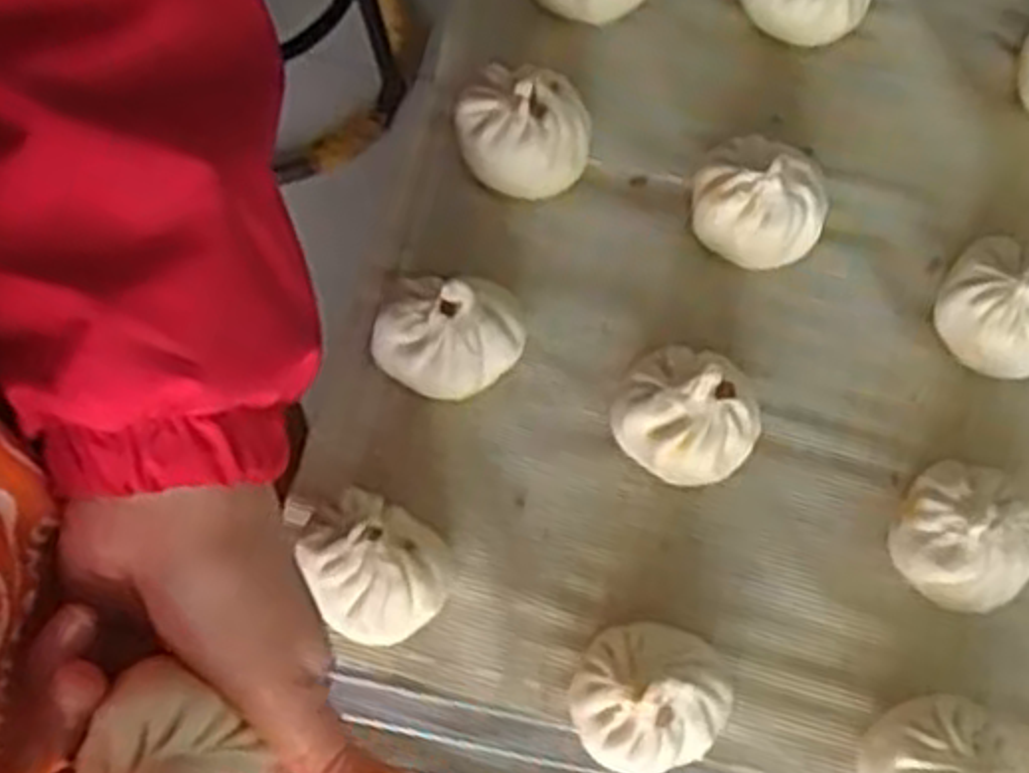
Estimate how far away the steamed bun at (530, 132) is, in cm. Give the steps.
Edge pixels: (454, 131), (591, 131)
Physical size ≈ 5.7 cm
Size in pixels = 591 − 454 = 137 px
Focal length ≈ 1290 px
Distance from the camera = focal length × physical size ÷ size in pixels = 1290 × 5.7 ÷ 137 = 53.7 cm
